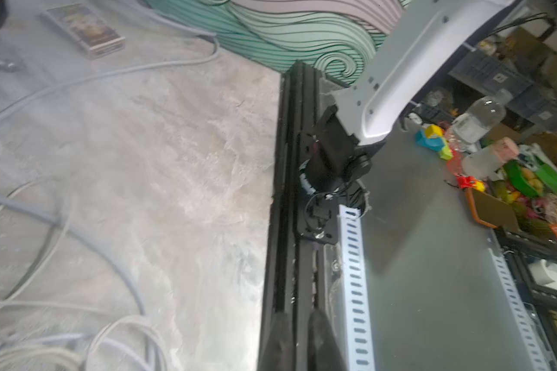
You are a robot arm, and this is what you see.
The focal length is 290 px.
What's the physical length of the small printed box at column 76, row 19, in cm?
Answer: 9.6 centimetres
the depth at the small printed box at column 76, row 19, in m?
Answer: 0.433 metres
